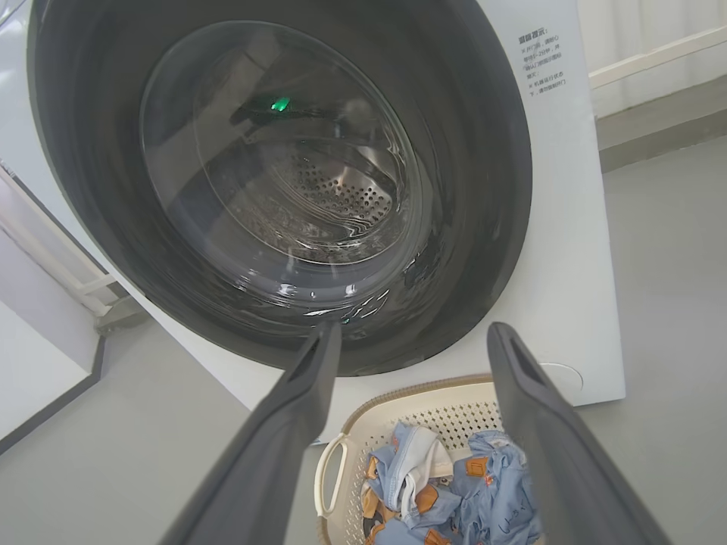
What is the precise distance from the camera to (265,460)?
0.07 m

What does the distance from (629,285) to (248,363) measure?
0.71 m

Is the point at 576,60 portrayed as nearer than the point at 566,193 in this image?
Yes

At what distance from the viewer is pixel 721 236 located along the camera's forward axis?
65.7 cm

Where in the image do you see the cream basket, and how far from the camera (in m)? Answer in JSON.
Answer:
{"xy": [404, 413], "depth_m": 0.555}

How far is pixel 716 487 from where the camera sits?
36.8cm

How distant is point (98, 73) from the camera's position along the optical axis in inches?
14.02

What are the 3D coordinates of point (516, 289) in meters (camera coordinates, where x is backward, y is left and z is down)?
(-0.416, -0.176, 0.019)

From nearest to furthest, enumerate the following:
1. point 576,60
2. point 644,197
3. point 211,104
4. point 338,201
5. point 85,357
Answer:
point 576,60 → point 211,104 → point 338,201 → point 644,197 → point 85,357

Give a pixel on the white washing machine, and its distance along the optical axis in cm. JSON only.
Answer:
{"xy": [563, 250], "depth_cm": 37.8}

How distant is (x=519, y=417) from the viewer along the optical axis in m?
0.08

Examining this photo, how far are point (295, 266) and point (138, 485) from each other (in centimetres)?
77.7

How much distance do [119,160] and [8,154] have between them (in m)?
0.15

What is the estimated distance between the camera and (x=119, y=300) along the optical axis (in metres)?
2.03

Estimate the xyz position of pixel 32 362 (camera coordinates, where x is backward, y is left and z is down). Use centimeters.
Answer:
(-139.4, 118.3, 32.3)

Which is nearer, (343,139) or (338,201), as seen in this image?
(343,139)

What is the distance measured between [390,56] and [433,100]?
45mm

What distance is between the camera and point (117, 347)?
1.76 m

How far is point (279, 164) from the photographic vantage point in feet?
1.45
